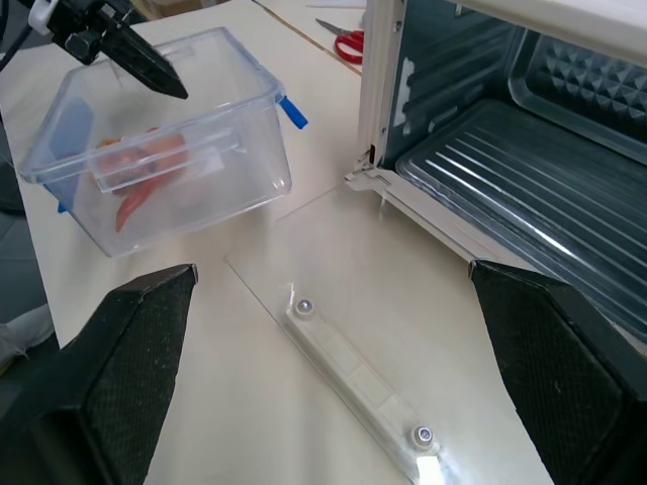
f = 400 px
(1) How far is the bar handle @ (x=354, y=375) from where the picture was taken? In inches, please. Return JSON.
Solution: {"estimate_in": 10.0}
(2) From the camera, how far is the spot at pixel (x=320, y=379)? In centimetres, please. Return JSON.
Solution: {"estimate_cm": 25.9}
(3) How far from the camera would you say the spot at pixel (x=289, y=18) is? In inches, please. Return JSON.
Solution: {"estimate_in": 24.8}
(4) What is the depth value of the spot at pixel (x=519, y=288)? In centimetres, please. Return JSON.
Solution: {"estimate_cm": 8.0}
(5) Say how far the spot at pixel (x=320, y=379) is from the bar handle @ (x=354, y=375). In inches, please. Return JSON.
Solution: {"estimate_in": 0.9}
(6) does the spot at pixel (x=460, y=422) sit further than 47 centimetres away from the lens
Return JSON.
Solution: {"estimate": false}
